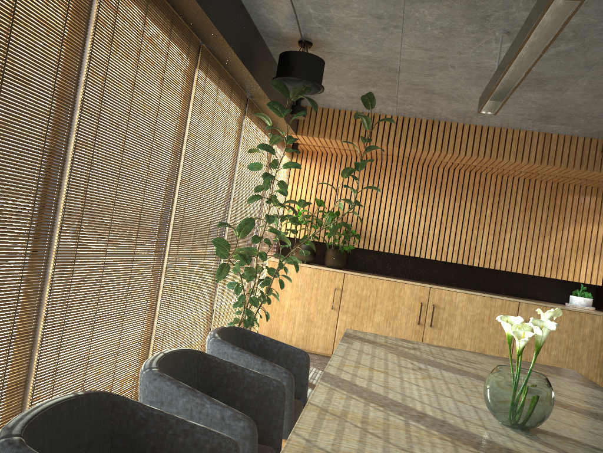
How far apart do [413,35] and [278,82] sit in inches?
49.8

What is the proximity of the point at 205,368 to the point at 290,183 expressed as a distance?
5855 mm

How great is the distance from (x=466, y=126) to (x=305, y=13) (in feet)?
11.2

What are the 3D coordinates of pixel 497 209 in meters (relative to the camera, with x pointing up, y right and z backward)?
(0.27, 3.05, -8.14)

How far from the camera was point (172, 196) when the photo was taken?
13.9ft

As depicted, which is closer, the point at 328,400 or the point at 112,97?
the point at 328,400

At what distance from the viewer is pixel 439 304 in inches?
292

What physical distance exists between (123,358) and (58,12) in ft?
7.69

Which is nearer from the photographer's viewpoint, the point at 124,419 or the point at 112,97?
the point at 124,419

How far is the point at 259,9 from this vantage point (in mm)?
4461

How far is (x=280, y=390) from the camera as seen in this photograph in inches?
110

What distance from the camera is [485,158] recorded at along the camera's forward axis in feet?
22.8

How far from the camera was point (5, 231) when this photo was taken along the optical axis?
241 centimetres

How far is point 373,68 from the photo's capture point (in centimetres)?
544

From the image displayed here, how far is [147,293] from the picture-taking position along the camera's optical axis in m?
4.00

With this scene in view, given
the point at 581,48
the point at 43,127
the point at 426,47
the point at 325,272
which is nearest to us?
the point at 43,127

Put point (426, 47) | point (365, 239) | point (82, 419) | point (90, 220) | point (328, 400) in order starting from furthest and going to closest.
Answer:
point (365, 239), point (426, 47), point (90, 220), point (328, 400), point (82, 419)

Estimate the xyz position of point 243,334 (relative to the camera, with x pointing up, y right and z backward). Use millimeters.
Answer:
(-763, -412, -3707)

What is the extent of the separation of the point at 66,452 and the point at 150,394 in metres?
0.56

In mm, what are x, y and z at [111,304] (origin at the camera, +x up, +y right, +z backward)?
(-517, -1263, -3462)

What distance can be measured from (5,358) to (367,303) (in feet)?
18.4

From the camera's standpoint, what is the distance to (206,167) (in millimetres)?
4797
